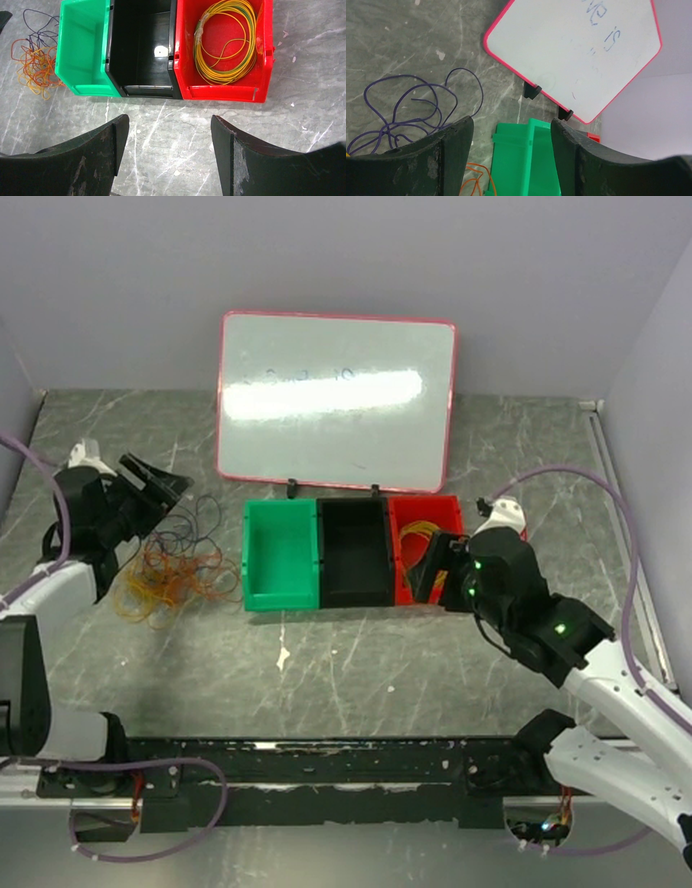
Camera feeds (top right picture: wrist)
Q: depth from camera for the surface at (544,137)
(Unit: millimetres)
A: 359 millimetres, roughly.
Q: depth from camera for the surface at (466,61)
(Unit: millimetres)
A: 269 millimetres, roughly.
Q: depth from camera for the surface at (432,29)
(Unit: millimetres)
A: 231 millimetres, roughly.
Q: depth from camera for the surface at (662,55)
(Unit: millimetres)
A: 624 millimetres, roughly.
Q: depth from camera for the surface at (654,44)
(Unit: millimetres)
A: 452 millimetres, roughly.
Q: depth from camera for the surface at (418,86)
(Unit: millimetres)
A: 214 millimetres, roughly.
